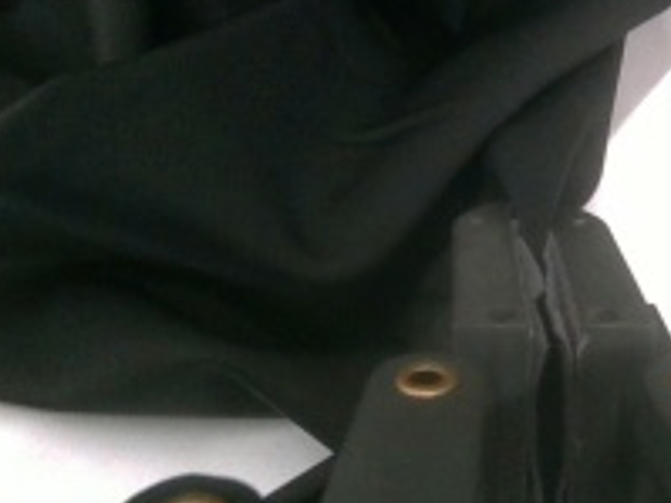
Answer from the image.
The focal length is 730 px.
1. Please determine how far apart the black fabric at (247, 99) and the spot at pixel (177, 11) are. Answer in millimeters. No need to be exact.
43 millimeters
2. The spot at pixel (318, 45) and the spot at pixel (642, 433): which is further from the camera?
The spot at pixel (318, 45)
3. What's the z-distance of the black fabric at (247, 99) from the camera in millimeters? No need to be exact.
134 millimeters
